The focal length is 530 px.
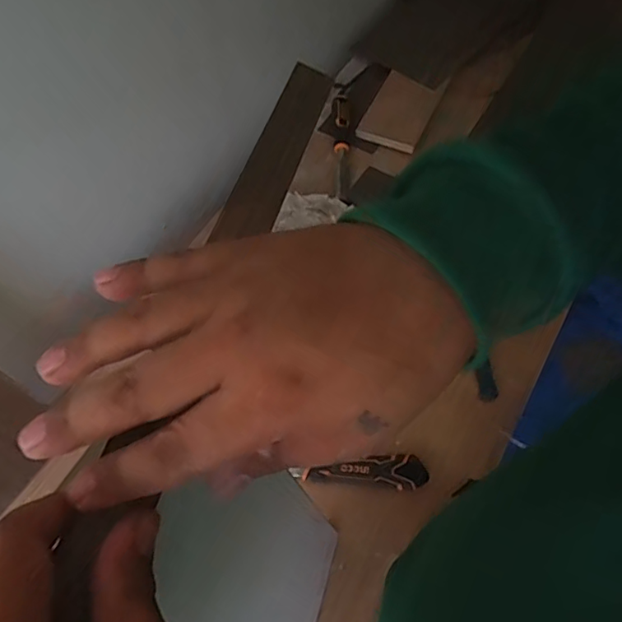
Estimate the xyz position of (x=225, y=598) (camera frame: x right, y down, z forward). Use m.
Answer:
(-0.104, 0.348, 0.641)

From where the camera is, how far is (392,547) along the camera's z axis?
0.688 m

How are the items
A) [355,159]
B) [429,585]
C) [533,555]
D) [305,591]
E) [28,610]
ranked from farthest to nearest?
[355,159], [305,591], [429,585], [533,555], [28,610]

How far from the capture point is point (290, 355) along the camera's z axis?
6.68 inches

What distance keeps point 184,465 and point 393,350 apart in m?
0.081

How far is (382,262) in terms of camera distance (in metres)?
0.184

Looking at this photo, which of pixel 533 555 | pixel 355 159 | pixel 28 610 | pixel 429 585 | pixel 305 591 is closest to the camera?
pixel 28 610

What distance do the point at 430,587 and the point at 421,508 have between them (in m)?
0.352

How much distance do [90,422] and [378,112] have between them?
89.8 cm

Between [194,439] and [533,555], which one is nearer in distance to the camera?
[194,439]

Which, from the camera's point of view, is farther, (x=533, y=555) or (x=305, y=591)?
(x=305, y=591)

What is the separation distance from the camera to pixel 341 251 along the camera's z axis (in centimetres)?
19.1

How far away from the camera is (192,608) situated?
62.9 cm

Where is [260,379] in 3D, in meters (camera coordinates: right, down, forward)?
(-0.016, 0.022, 0.169)

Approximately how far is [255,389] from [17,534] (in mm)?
89

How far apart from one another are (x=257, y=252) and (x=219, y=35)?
84.2 cm

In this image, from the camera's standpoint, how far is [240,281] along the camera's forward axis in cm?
19.3

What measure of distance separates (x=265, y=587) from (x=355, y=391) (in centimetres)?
58.4

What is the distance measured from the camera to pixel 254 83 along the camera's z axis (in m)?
0.917

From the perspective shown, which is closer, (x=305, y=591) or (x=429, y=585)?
(x=429, y=585)

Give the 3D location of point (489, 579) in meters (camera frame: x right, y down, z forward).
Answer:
(0.104, 0.156, 0.306)

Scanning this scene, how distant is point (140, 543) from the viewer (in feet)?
0.638

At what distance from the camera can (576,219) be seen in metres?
0.289
